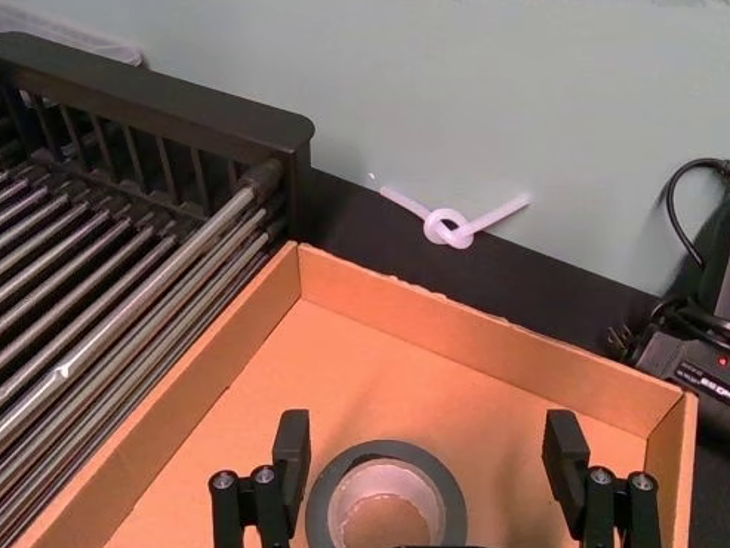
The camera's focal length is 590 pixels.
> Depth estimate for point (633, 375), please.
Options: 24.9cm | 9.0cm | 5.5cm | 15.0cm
24.9cm
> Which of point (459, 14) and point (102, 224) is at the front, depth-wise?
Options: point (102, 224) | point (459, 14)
point (459, 14)
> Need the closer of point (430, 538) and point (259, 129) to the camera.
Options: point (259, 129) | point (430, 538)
point (430, 538)
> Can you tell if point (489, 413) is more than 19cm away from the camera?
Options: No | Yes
Yes
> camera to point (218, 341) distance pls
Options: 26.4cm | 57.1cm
26.4cm
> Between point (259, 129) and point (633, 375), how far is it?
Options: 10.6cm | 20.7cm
20.7cm
